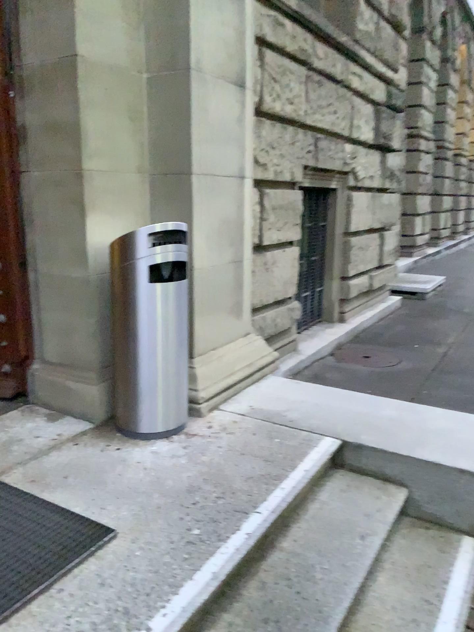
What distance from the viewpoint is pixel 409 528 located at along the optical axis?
7.91 ft

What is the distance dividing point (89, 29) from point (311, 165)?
2694 mm

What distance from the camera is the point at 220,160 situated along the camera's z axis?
2949 millimetres

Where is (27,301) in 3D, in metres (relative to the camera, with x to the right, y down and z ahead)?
(-1.17, -0.04, 2.95)

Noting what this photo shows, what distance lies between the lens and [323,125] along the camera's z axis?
4941 mm

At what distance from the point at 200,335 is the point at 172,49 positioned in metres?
1.52

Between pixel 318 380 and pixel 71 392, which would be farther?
pixel 318 380

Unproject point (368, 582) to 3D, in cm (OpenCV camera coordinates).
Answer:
(52, 108, 206)

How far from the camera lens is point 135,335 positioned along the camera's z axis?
245cm

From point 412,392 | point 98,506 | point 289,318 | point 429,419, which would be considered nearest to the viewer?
point 98,506

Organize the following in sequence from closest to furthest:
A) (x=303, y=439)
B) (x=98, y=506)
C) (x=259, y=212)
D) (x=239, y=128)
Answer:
(x=98, y=506), (x=303, y=439), (x=239, y=128), (x=259, y=212)

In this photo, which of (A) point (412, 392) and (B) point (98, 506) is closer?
(B) point (98, 506)

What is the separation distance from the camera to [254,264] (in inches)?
161

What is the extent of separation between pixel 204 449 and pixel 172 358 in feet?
1.51

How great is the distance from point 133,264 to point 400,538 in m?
1.71

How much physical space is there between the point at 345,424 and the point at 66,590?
162cm

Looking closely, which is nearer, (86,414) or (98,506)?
(98,506)

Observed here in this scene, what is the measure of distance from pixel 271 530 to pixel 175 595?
626mm

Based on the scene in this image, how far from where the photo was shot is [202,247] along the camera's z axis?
288cm

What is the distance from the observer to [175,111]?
2.77 m

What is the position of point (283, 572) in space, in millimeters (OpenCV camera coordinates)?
(173, 949, 1890)

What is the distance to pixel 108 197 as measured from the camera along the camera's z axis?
8.77 feet

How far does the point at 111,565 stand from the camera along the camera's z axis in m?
1.69
